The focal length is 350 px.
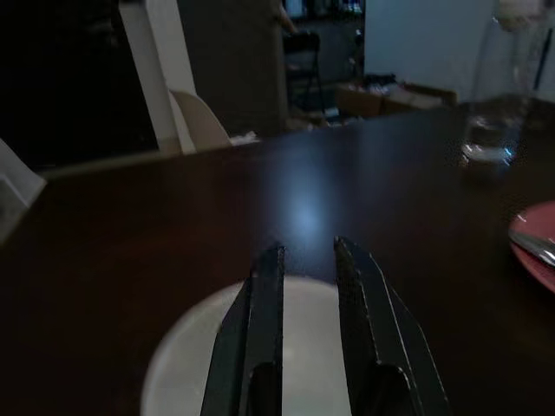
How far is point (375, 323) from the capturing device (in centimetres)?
7.2

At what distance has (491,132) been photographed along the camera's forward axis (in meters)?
0.48

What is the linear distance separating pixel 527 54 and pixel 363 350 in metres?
0.50

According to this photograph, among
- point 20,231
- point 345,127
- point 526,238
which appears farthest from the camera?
point 345,127

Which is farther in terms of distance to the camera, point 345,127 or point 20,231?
point 345,127

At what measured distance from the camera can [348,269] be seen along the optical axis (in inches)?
3.67

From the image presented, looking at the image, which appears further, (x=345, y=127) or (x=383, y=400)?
(x=345, y=127)

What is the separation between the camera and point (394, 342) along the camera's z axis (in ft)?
0.23

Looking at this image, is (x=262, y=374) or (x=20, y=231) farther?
(x=20, y=231)

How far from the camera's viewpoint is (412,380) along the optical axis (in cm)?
6.4

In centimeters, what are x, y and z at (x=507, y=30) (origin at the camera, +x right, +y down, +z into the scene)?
(27.3, -21.3, 42.3)

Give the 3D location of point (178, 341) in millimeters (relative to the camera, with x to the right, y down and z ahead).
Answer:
(-69, 91, 237)

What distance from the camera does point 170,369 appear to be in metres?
0.22

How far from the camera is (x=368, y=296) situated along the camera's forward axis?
79mm

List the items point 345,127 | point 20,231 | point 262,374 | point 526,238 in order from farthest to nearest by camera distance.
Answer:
point 345,127 → point 20,231 → point 526,238 → point 262,374

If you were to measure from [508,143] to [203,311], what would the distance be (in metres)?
0.46

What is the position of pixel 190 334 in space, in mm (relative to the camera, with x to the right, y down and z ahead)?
(-62, 88, 242)

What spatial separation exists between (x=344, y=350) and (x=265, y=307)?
2.3 centimetres

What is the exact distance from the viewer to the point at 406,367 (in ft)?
0.21

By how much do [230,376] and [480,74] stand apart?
1.746ft

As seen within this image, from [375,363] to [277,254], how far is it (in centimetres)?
3.9

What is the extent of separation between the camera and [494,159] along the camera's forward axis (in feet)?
1.62

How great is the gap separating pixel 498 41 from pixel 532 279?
0.30m
